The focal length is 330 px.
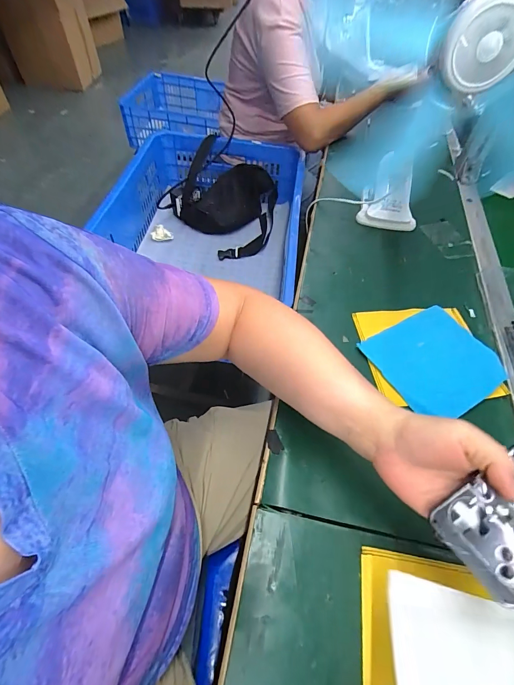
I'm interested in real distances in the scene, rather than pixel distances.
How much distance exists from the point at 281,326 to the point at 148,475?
0.633ft

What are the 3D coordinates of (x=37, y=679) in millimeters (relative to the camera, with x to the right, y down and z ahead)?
(-122, 187, 185)

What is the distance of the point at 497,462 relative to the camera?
0.236 m

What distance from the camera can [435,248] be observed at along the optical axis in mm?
603

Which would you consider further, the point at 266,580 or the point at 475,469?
the point at 266,580

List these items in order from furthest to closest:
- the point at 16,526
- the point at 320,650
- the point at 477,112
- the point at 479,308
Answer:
the point at 477,112
the point at 479,308
the point at 320,650
the point at 16,526

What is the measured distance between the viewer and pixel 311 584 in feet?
1.010

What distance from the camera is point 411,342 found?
1.581 feet

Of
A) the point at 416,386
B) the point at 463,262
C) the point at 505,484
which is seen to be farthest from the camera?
the point at 463,262

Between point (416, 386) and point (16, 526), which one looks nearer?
point (16, 526)

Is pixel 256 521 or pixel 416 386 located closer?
pixel 256 521

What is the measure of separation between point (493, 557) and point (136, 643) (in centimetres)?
30.7

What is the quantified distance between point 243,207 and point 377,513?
0.856 m

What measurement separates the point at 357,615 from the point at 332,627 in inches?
1.00

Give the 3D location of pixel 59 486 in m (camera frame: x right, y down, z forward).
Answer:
(-0.125, 0.091, 0.211)

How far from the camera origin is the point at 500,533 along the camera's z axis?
23.8 centimetres

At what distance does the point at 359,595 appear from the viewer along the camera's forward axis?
12.03 inches

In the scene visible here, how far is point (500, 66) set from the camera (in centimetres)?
38.5

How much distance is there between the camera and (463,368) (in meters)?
0.470

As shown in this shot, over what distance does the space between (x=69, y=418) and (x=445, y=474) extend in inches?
11.24

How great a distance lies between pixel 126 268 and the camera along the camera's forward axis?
261 millimetres

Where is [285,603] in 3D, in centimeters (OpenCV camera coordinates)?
(2.6, 23.5, 29.9)

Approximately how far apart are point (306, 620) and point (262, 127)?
1.119 m
